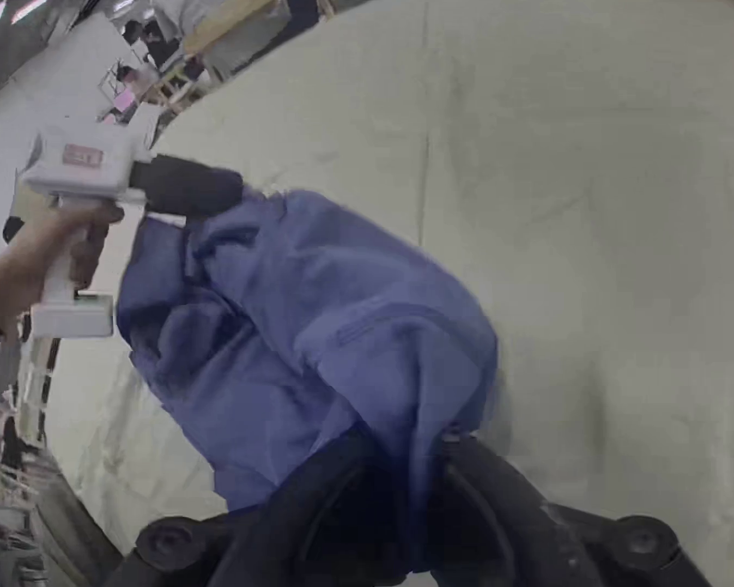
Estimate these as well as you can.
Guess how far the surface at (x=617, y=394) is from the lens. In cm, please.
I'd estimate 10 centimeters.

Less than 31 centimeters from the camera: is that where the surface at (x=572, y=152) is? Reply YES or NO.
YES

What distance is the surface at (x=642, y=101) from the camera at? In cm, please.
About 14 centimeters from the camera.

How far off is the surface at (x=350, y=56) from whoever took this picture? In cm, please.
It's 38 centimeters away.

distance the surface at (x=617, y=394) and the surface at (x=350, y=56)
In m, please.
Roughly 0.52 meters.

